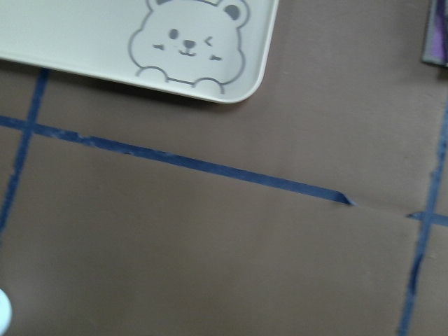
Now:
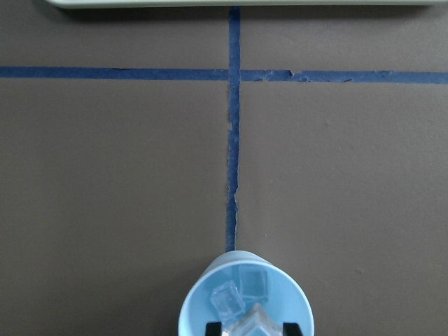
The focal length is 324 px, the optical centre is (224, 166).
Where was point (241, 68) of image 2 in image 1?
[37, 122]
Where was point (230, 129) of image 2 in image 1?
[12, 174]
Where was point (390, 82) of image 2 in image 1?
[164, 163]
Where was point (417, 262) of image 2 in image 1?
[147, 330]
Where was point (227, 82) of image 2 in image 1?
[21, 132]
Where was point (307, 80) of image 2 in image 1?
[92, 145]
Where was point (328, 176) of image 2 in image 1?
[88, 234]
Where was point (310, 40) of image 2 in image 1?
[104, 110]
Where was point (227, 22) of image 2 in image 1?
[35, 79]
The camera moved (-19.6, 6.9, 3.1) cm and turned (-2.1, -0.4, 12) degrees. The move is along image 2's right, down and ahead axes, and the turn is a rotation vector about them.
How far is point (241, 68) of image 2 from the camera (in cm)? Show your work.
Match in image 1: (37, 122)
Lens distortion: small
Without the rotation = (37, 122) rotated by (2.1, 0.4, -12) degrees = (33, 150)
Disparity in x = 33 − 241 = -208 px
Pixels from centre = 33 − 224 = -191 px
Depth = (focal length × move right − pixels from centre × move ahead) / disparity = (324 × (-19.6) − (-191) × 3.1) / (-208) = (-6350.4 − (-592.1)) / (-208) = -5758.3 / (-208) = 27.7 cm
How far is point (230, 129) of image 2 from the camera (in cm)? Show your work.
Match in image 1: (12, 174)
Lens distortion: small
Without the rotation = (12, 174) rotated by (2.1, 0.4, -12) degrees = (21, 206)
Disparity in x = 21 − 230 = -209 px
Pixels from centre = 21 − 224 = -203 px
Depth = (focal length × move right − pixels from centre × move ahead) / disparity = (324 × (-19.6) − (-203) × 3.1) / (-209) = (-6350.4 − (-629.3)) / (-209) = -5721.1 / (-209) = 27.4 cm
